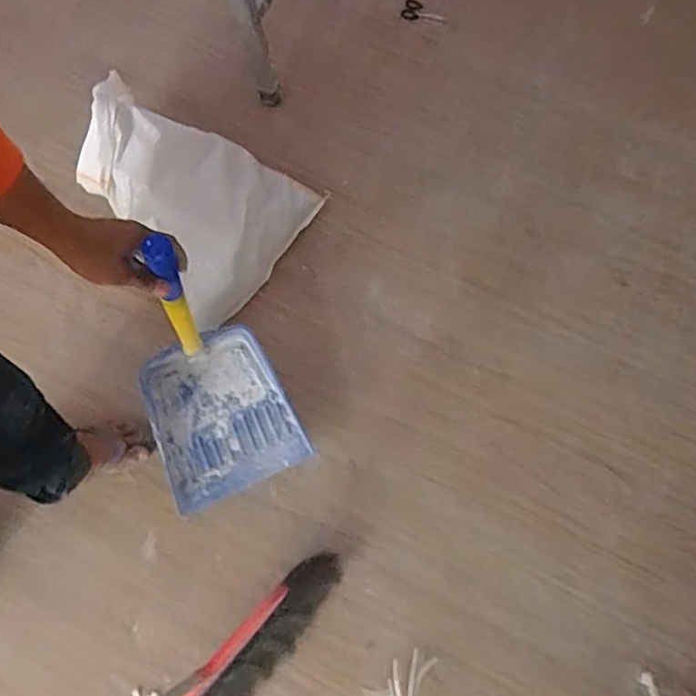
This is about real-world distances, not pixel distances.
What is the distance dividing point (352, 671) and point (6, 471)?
682 millimetres

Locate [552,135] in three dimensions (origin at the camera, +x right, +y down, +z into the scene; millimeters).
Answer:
(468, -497, 1408)

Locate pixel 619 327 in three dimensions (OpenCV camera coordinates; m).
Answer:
(0.551, -0.054, 1.329)

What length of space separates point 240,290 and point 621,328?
2.588 ft

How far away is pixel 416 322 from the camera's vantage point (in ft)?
4.243

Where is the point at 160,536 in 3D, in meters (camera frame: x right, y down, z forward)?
(-0.353, 0.343, 1.155)

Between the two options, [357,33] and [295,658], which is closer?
[295,658]

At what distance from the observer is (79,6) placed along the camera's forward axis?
134.3 cm

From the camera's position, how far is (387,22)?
142.3 cm

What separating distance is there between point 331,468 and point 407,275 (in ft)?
1.412

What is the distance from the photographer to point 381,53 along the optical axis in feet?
4.597

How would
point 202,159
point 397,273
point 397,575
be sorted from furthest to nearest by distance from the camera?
point 397,273 → point 397,575 → point 202,159

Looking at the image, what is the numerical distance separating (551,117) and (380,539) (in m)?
1.001

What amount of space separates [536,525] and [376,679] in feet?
1.301

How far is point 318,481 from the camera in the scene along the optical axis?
47.45 inches

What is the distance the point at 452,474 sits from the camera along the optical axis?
48.76 inches

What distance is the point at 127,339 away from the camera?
1.240m

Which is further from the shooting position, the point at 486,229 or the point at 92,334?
the point at 486,229

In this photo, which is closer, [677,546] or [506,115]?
[677,546]

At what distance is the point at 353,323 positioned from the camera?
1293 mm

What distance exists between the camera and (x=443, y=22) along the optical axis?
1.436 m

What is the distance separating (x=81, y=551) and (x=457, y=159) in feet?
3.745

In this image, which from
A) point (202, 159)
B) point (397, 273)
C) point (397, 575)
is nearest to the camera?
point (202, 159)
